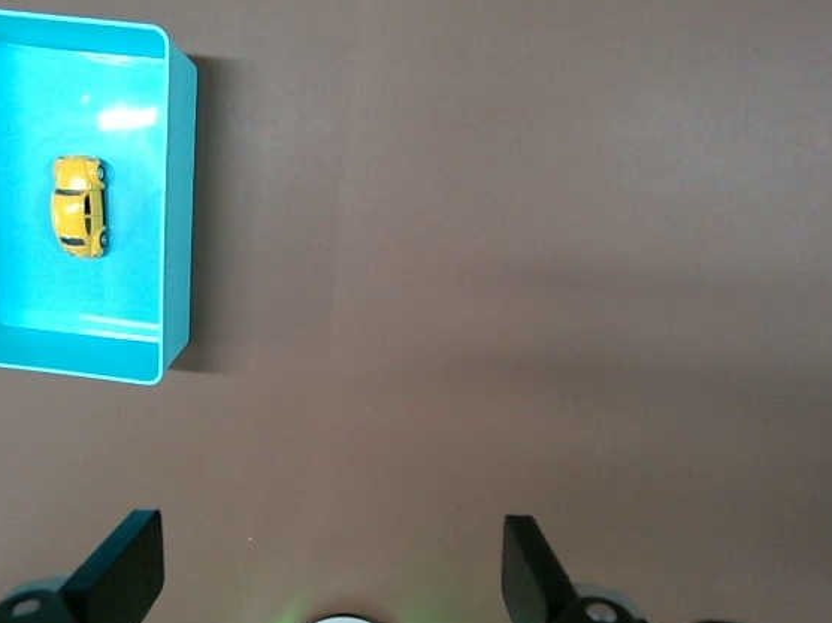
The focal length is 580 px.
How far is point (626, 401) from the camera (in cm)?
64.7
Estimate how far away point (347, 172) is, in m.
0.60
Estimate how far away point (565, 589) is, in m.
0.12
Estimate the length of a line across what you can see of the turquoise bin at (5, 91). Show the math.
Real span ≈ 32.4 cm
Opposite edges: (34, 369), (43, 15)
Span in the image = √((43 − 34)² + (369 − 15)²) = 354 px
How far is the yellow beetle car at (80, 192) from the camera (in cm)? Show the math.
Real span ≈ 10.2 cm
Opposite edges: (80, 156), (80, 256)
Span in the image = 256 − 156 = 100 px
Depth = focal length × real span / span in the image = 580 × 10.2 / 100 = 59.2 cm
